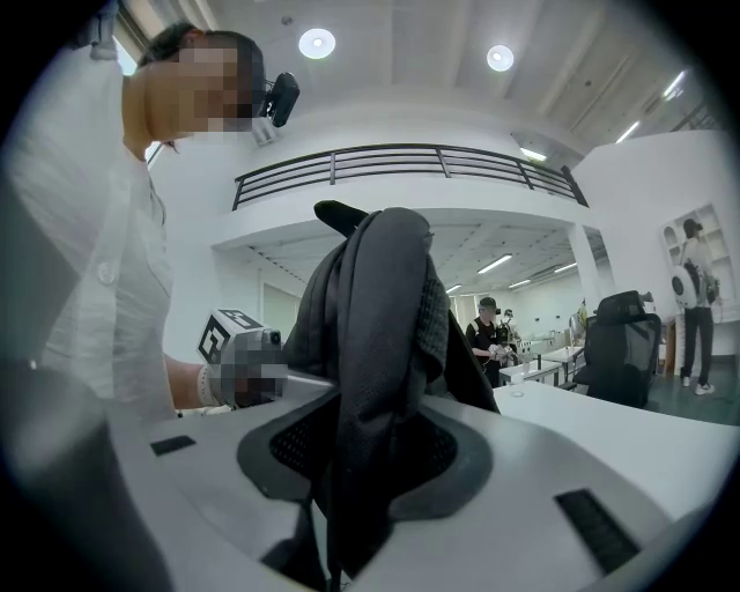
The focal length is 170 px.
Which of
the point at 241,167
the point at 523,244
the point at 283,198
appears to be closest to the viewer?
the point at 283,198

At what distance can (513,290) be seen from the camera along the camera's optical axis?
5.447 metres

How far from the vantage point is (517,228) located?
2338 millimetres

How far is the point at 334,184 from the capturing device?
190.8cm

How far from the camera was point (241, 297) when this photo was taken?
226.2 cm

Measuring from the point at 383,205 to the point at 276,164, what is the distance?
185.5 centimetres

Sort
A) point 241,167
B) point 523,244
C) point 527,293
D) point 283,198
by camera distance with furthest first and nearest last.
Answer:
point 527,293
point 523,244
point 241,167
point 283,198

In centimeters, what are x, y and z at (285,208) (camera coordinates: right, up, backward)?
(-98.0, 102.9, -172.2)

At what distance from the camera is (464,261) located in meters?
3.753

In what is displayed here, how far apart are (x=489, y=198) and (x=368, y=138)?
6.410 ft

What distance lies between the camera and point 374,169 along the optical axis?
6.427 ft

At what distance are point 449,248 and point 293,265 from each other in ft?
10.280

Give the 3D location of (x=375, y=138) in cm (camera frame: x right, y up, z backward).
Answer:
(5.8, 243.8, -206.7)

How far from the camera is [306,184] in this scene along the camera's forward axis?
1958mm

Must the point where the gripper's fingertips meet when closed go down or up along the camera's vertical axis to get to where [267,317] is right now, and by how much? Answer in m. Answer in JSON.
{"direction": "down", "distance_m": 0.289}

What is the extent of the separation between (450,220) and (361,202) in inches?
52.68

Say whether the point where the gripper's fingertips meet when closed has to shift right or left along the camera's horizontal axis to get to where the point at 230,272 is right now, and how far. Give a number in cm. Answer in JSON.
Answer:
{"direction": "left", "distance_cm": 201.0}

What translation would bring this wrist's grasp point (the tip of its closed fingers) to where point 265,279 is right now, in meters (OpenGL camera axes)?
(-1.957, 0.424, -2.810)

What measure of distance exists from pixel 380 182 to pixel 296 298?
3.479 meters

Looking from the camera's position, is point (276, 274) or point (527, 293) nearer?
point (276, 274)

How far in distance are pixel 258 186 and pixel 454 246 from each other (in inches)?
136.54

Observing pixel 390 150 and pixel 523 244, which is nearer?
pixel 390 150

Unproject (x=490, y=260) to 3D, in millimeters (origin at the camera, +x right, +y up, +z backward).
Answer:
(2963, 957, -3765)

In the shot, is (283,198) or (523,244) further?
(523,244)

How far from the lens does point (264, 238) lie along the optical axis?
185.6 centimetres

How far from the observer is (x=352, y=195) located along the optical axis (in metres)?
1.712

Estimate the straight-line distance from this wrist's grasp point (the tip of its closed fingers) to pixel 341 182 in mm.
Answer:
2442
